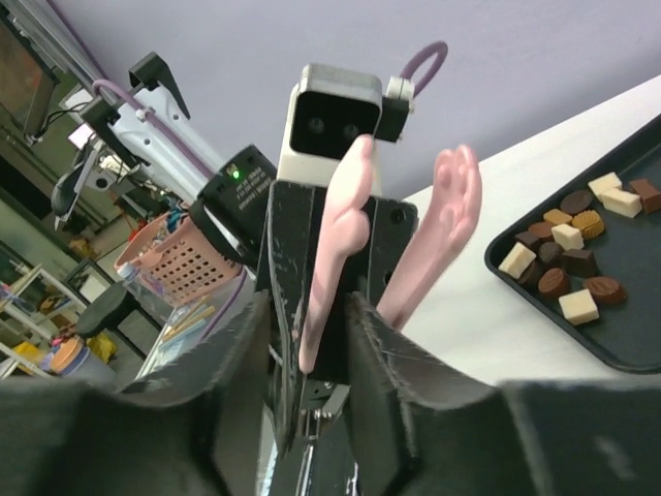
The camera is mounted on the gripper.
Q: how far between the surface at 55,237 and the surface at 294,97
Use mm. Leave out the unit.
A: 5377
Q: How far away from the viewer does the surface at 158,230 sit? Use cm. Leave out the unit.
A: 108
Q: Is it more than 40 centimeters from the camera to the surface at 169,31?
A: yes
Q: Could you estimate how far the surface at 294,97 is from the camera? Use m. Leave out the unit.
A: 0.22
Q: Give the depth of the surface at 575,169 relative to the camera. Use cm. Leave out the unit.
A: 58
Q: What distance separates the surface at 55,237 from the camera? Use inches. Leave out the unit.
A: 185
